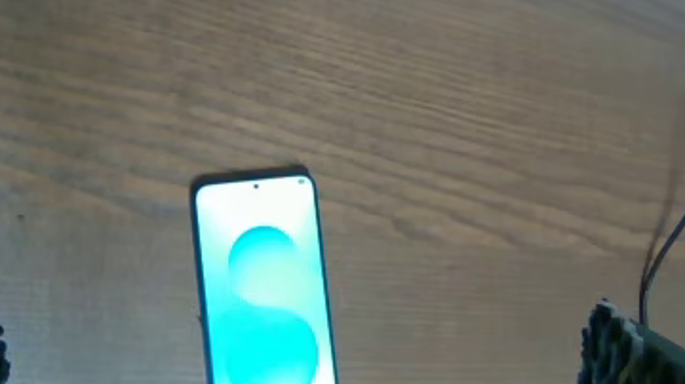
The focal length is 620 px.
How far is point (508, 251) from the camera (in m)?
0.436
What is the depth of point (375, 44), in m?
0.414
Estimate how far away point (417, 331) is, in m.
0.397
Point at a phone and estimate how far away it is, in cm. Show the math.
Pixel: (261, 267)
Endpoints: (204, 324), (329, 312)
Span in the image = sqrt((329 - 204)^2 + (324 - 312)^2) = 126 px
Physical span: about 7.4 cm
Depth = focal length * physical span / span in the image = 620 * 7.4 / 126 = 36.4 cm
